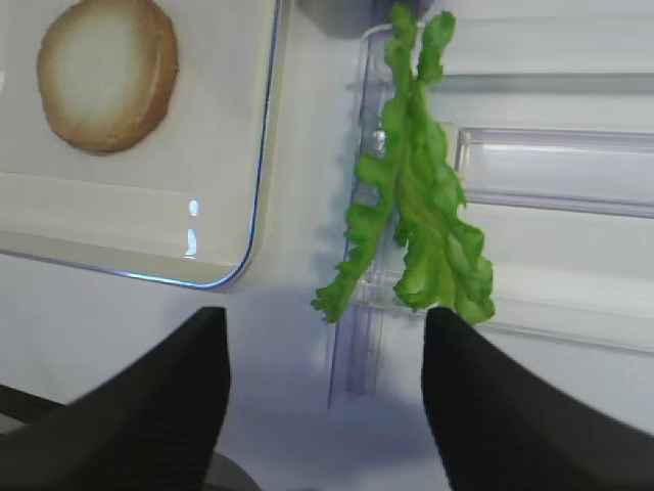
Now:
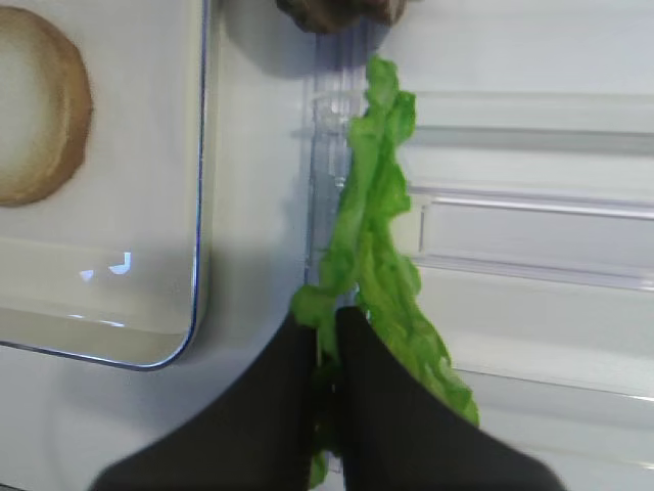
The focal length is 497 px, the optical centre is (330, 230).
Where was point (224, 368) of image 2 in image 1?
[277, 298]
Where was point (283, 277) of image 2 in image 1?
[333, 215]
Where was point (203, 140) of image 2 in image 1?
[270, 93]
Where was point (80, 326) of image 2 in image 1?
[154, 259]
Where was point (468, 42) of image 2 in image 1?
out of view
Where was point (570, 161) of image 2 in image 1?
[601, 101]
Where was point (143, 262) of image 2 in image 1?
[212, 202]
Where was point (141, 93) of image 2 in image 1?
[219, 55]
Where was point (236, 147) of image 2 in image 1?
[297, 100]
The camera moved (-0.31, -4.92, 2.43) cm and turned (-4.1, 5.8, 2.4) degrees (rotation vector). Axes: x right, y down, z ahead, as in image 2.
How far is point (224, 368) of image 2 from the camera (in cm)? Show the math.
In image 1: (277, 298)
Lens distortion: small
With the camera's turn undone = (277, 298) rotated by (4.1, -5.8, -2.4) degrees = (228, 266)
Shift in y = 266 - 368 = -102 px
Pixels from centre = 266 - 230 = 36 px
Depth = (focal length * move down - pixels from centre * move ahead) / shift = (497 * (-4.92) - 36 * 2.43) / (-102) = (-2445.24 - 87.48) / (-102) = -2532.72 / (-102) = 24.8 cm
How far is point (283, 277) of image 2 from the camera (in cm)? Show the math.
In image 1: (333, 215)
Lens distortion: small
With the camera's turn undone = (333, 215) rotated by (4.1, -5.8, -2.4) degrees = (281, 180)
Shift in y = 180 - 277 = -97 px
Pixels from centre = 180 - 230 = -50 px
Depth = (focal length * move down - pixels from centre * move ahead) / shift = (497 * (-4.92) - (-50) * 2.43) / (-97) = (-2445.24 - (-121.5)) / (-97) = -2323.74 / (-97) = 24.0 cm
